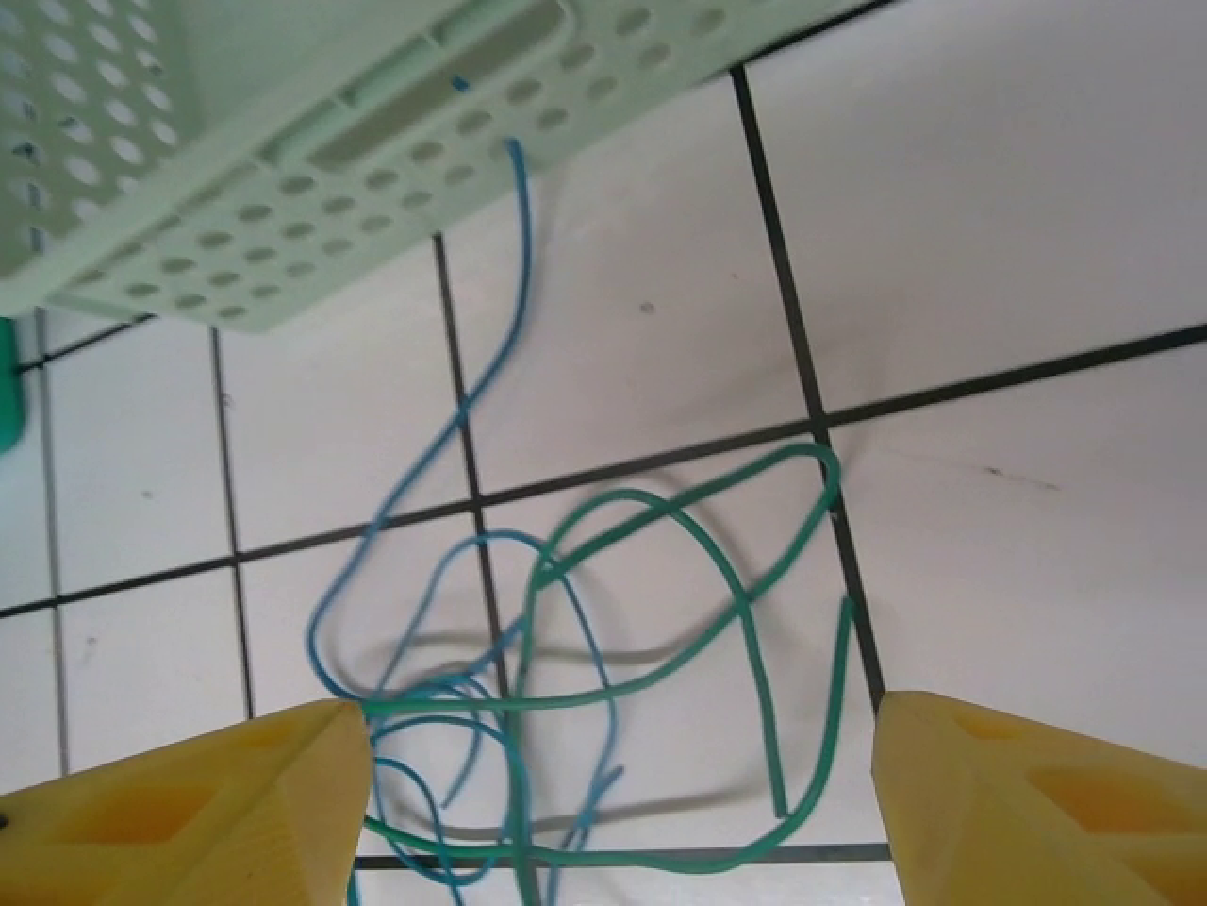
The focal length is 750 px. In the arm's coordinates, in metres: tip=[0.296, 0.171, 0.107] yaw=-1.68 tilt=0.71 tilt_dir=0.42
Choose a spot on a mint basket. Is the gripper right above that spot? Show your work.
Mint basket: at (189, 151)
Where the gripper would land: (778, 648)
Offset right in the picture ~ -0.101 m
Offset up in the picture ~ 0.110 m
Picture right, in the arm's axes = (cos(yaw), sin(yaw)) = (cos(-1.68), sin(-1.68)) = (-0.109, -0.994)
Picture up, in the arm's axes = (-sin(yaw), cos(yaw)) = (0.994, -0.109)
Move = offset right * picture right + offset up * picture up = -0.101 * (-0.109, -0.994) + 0.110 * (0.994, -0.109) = (0.120, 0.088) m
New position = tip + move = (0.296, 0.171) + (0.120, 0.088) = (0.416, 0.259) m
Length of the move = sqrt(0.120**2 + 0.088**2) = 0.149 m
Lined up (within 0.02 m)? 0.149 >= 0.02, so no
